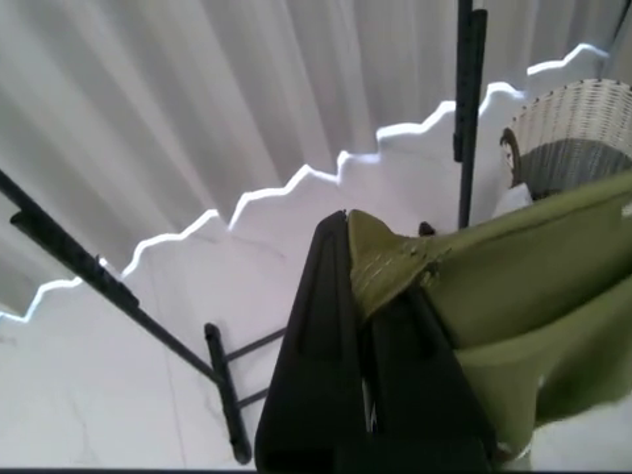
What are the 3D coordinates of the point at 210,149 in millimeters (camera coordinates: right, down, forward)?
(-337, -280, 1356)

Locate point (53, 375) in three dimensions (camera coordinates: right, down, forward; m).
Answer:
(-0.817, 0.433, 1.302)

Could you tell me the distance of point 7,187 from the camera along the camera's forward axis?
0.58 meters

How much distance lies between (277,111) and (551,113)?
772 mm

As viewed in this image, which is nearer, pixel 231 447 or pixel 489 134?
pixel 231 447

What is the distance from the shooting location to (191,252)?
1.49 meters

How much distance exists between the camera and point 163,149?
4.264 ft

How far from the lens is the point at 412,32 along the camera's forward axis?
1.31 m

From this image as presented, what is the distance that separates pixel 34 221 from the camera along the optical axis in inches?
24.52

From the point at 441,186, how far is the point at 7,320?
1592 mm

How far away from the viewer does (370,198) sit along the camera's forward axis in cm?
146.3

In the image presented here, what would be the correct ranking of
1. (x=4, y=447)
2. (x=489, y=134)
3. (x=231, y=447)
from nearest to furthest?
(x=231, y=447) → (x=4, y=447) → (x=489, y=134)

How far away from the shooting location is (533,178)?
1.08 m

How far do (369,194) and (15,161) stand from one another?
1063mm

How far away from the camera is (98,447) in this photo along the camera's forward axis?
3.714 feet

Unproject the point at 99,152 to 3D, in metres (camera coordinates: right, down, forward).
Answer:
(-0.633, -0.249, 1.233)

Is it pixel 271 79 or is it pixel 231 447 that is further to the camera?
pixel 271 79

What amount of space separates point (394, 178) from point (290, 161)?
371 millimetres

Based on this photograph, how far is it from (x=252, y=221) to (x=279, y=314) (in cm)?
40.2

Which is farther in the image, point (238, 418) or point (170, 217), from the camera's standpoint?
point (170, 217)

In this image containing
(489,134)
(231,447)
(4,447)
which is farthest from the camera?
(489,134)

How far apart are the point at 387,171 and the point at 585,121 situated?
0.65 m

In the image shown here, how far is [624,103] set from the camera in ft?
2.96
